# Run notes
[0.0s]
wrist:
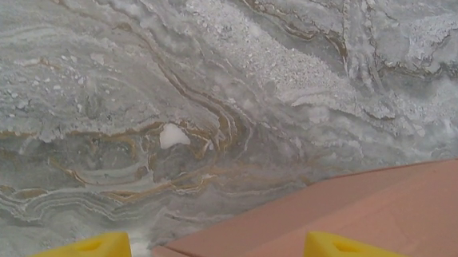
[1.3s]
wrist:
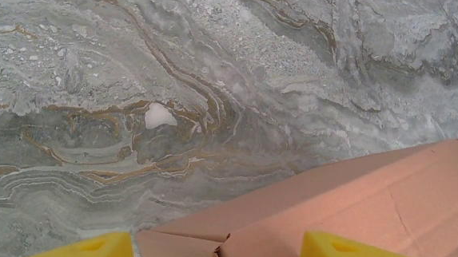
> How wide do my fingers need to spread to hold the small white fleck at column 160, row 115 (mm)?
18mm.
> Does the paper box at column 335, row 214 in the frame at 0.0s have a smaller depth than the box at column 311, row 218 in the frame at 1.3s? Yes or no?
No.
